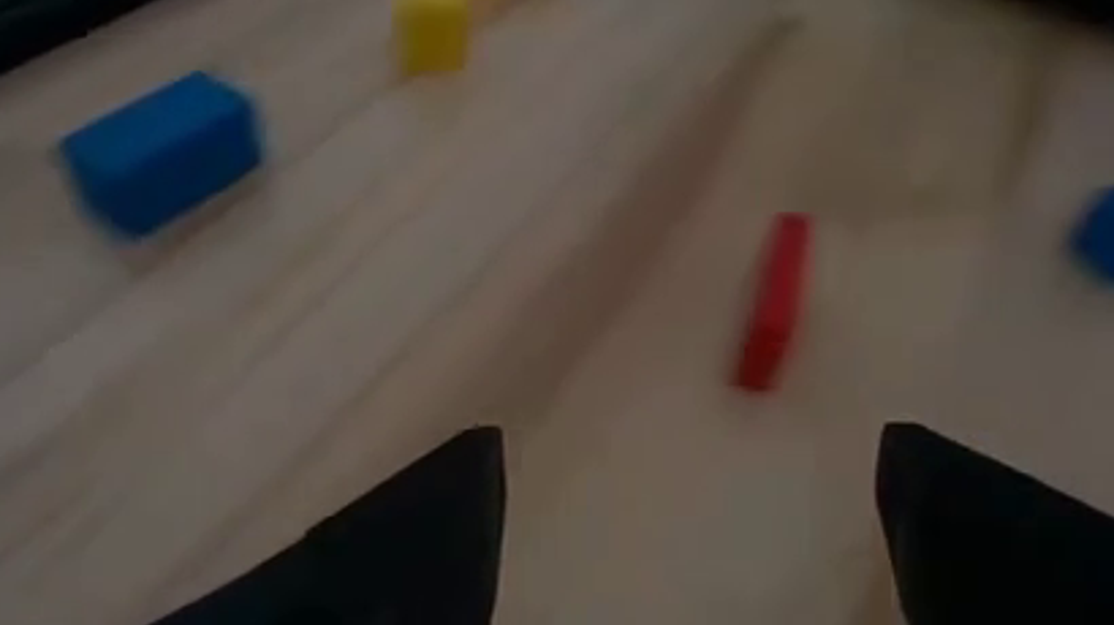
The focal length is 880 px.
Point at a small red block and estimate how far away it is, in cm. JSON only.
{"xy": [781, 283], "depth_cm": 29.1}
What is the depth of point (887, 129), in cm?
41.7
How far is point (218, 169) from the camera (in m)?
0.323
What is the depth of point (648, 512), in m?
0.260
